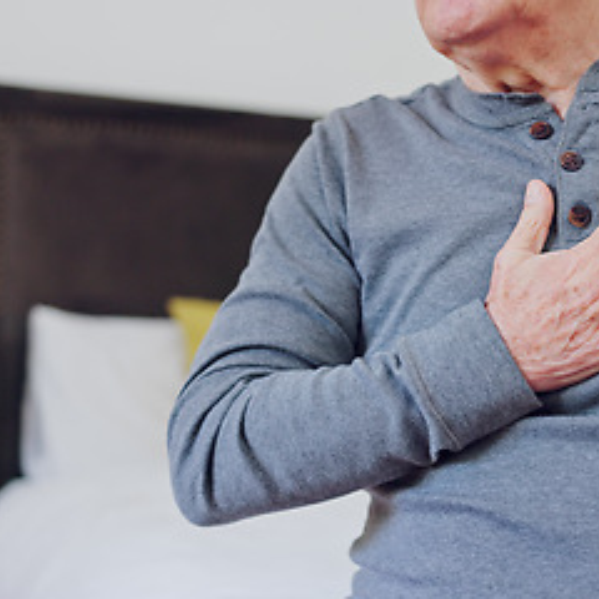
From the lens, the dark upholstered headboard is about 11 feet away.
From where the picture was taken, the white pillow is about 10 feet away.
